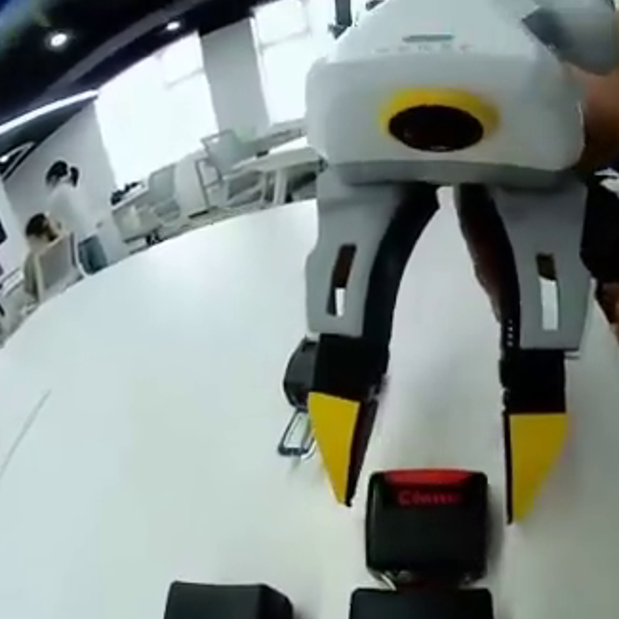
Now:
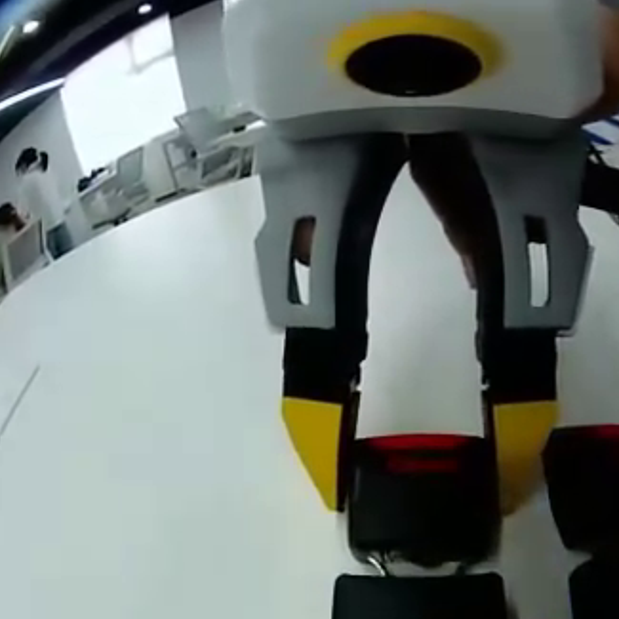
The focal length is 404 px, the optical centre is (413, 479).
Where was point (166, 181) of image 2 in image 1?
[198, 199]
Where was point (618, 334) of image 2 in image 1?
hidden
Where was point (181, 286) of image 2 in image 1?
[161, 334]
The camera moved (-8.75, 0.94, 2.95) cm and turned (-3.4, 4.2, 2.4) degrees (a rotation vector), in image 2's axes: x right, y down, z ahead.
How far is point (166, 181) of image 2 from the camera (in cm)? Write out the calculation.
Same point in image 1: (198, 199)
Lens distortion: too large to triangulate
Depth by eye ≈ 232.4 cm
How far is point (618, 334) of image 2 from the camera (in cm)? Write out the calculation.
Same point in image 1: hidden, so can't triangulate
Depth by eye ≈ 21.7 cm
